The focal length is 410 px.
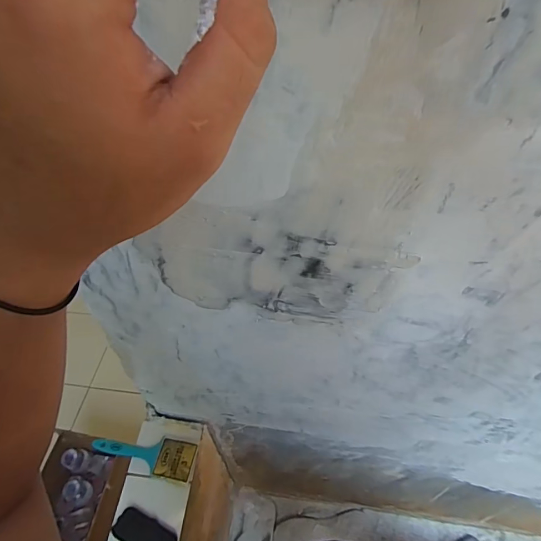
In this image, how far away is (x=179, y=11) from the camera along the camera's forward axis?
0.836 feet

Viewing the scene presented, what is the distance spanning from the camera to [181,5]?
25.2 centimetres

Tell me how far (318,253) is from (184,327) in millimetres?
243

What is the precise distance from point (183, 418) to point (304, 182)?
64.4 centimetres

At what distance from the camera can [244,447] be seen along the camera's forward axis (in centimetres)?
90.8

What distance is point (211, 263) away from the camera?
440 millimetres

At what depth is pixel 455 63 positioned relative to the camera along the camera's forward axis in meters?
0.26

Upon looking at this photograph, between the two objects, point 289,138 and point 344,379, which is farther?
point 344,379

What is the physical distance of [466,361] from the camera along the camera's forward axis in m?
0.53

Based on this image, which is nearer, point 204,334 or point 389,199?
point 389,199

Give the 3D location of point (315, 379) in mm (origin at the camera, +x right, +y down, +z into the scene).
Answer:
(68, 166, 630)

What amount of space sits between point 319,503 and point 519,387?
0.90m

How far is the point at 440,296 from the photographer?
43.3 centimetres

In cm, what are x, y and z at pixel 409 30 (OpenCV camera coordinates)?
(8.3, -14.4, 24.7)

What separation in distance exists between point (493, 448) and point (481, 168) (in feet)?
2.10

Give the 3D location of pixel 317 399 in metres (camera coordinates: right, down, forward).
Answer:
(0.079, 0.213, 0.683)

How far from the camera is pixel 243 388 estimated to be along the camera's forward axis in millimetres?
691

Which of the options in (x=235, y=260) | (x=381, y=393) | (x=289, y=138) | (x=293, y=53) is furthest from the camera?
(x=381, y=393)

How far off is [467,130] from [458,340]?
28.7 cm

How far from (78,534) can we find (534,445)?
117.3 cm

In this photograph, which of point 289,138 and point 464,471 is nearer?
point 289,138

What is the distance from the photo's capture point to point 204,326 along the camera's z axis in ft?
1.79

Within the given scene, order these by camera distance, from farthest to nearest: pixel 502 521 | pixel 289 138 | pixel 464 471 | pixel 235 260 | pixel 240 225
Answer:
pixel 502 521 > pixel 464 471 > pixel 235 260 > pixel 240 225 > pixel 289 138
